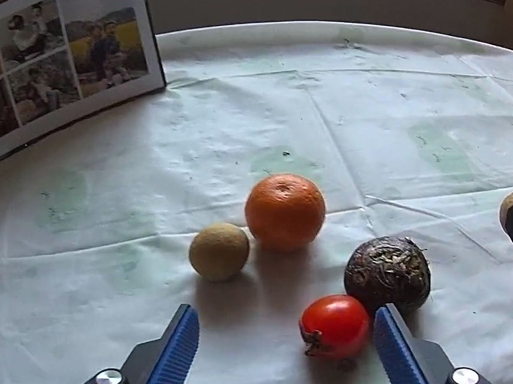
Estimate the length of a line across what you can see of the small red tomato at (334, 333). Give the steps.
True size ~ 2.5 cm
Endpoints: (332, 294), (336, 359)
Apparent size = sqrt((336 - 332)**2 + (359 - 294)**2) = 65 px
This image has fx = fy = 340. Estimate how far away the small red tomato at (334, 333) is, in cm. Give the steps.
Depth = focal length * true size / apparent size = 340 * 2.5 / 65 = 13.1 cm
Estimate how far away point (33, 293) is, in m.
0.147
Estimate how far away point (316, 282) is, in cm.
16.0
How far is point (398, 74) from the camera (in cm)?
32.3
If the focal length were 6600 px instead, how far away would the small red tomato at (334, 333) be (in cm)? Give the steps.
Depth = focal length * true size / apparent size = 6600 * 2.5 / 65 = 253.8 cm
